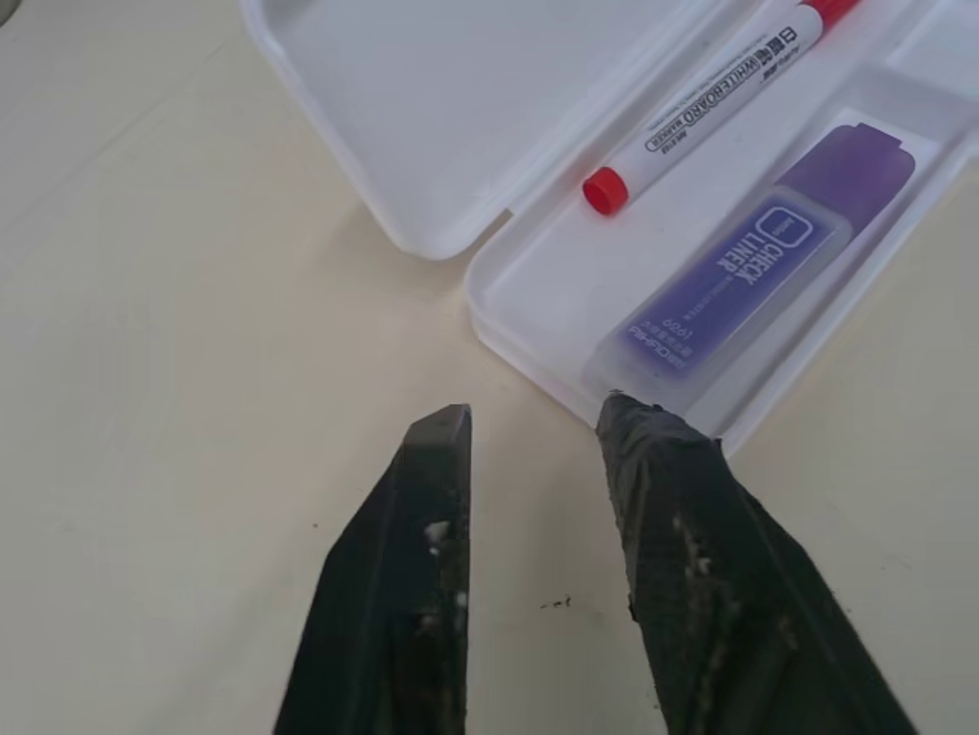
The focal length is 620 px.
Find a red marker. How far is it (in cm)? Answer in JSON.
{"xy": [712, 100], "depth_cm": 19.5}
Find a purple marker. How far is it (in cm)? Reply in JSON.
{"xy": [675, 345], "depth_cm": 15.3}
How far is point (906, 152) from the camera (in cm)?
16.9
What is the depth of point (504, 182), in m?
0.198
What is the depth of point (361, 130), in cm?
15.9
